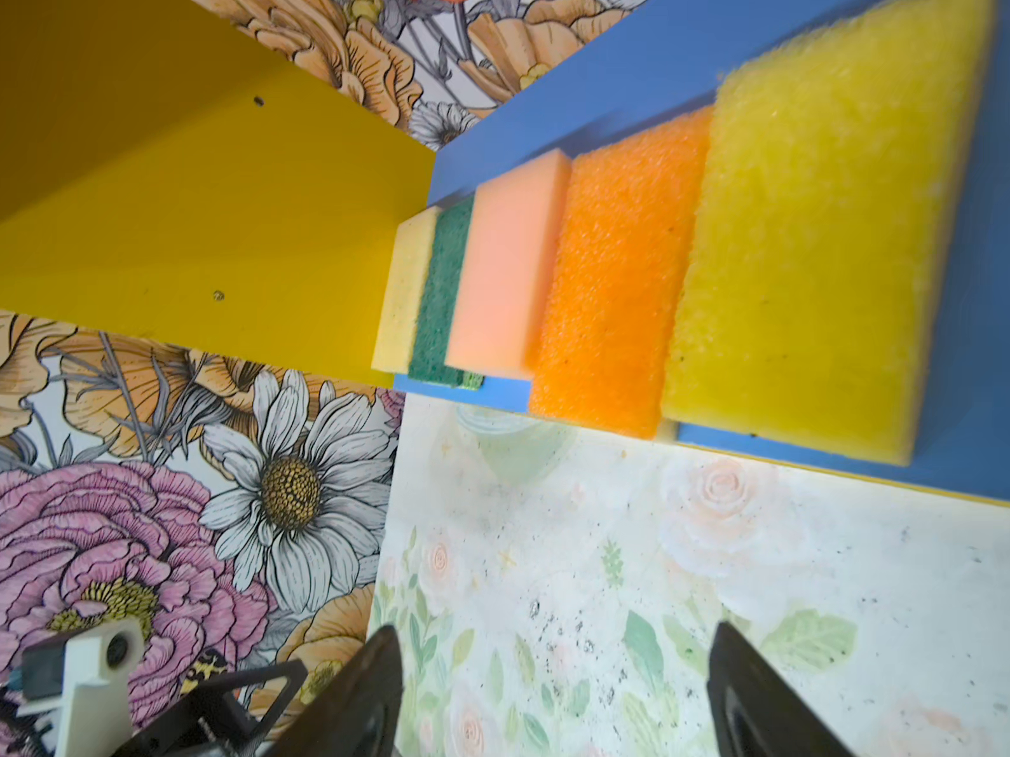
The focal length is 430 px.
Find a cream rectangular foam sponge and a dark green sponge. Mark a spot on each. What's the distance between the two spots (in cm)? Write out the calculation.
Cream rectangular foam sponge: at (521, 199), depth ≈ 21.7 cm
Dark green sponge: at (428, 367), depth ≈ 28.5 cm
Gap in the image plane ≈ 10.0 cm
Depth gap = 28.5 - 21.7 = 6.8 cm
Distance = √(gap in the image plane² + depth gap²) = √(10.0² + 6.8²) = 12.1 cm
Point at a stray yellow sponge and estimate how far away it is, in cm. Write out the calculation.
Location: (843, 117)
Edges: (702, 187), (949, 233)
Apparent size = √((949 - 702)² + (233 - 187)²) = 251 px
True size ≈ 7.1 cm
Distance from the camera = focal length · true size / apparent size = 430 · 7.1 / 251 = 12.2 cm
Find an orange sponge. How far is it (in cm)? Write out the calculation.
Location: (635, 184)
Edges: (592, 426), (643, 132)
Apparent size = √((643 - 592)² + (426 - 132)²) = 298 px
True size ≈ 11.7 cm
Distance from the camera = focal length · true size / apparent size = 430 · 11.7 / 298 = 16.9 cm
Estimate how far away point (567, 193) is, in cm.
20.5
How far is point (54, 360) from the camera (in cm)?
47.2
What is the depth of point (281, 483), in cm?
62.4
